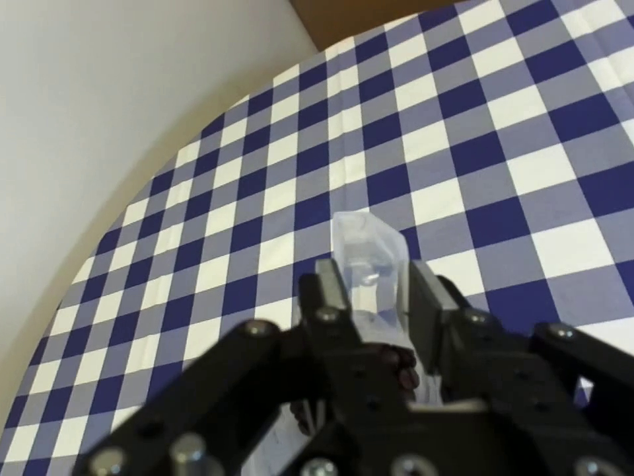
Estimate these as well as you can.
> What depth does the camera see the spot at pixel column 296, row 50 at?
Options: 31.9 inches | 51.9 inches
51.9 inches
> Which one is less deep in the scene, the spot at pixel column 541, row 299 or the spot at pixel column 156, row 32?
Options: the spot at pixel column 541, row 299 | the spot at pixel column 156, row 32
the spot at pixel column 541, row 299
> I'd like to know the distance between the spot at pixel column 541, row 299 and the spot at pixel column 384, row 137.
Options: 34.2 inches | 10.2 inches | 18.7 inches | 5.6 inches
10.2 inches
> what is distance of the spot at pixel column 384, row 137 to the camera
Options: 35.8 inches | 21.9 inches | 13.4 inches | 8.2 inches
21.9 inches
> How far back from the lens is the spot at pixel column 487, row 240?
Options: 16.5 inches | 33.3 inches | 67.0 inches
16.5 inches
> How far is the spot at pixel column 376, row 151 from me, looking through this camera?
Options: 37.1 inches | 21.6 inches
21.6 inches
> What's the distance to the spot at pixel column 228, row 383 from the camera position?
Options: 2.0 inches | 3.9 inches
3.9 inches
